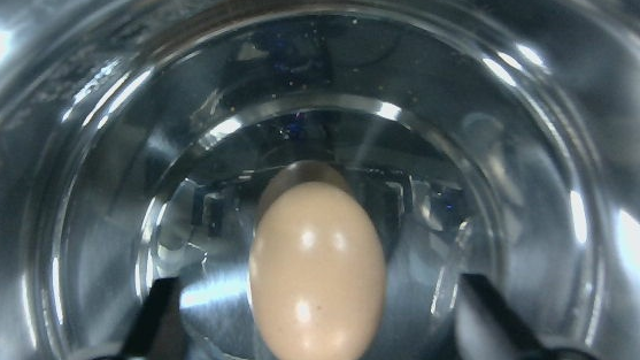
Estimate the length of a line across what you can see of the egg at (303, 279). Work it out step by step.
True size ≈ 4.2 cm
Edge pixels: (249, 279), (384, 279)
Size in the image = 384 − 249 = 135 px
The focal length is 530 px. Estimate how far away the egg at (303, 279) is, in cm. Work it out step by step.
Depth = focal length × true size / size in the image = 530 × 4.2 / 135 = 16.5 cm
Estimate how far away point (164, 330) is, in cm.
12.6
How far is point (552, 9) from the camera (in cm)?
13.1
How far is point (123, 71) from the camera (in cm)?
14.9
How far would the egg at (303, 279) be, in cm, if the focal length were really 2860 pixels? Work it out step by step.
Depth = focal length × true size / size in the image = 2860 × 4.2 / 135 = 89.0 cm
